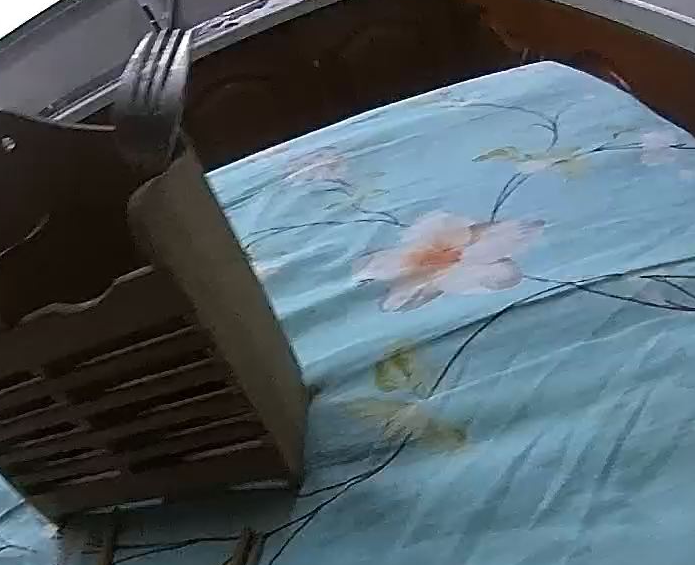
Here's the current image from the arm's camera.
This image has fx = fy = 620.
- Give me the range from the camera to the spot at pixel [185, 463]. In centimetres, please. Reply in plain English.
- The camera is separated from the spot at pixel [185, 463] by 24.0 centimetres.
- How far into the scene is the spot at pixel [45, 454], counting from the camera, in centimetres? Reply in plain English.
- The spot at pixel [45, 454] lies at roughly 23.8 centimetres from the camera.
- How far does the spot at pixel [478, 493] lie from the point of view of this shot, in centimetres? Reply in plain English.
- Relative to the camera, the spot at pixel [478, 493] sits at a depth of 21.2 centimetres.
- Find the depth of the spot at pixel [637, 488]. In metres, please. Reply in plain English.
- From where the picture was taken, the spot at pixel [637, 488] is about 0.191 metres away.
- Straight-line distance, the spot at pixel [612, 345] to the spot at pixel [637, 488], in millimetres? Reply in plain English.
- The spot at pixel [612, 345] and the spot at pixel [637, 488] are 73 millimetres apart.
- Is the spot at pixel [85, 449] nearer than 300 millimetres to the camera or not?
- yep
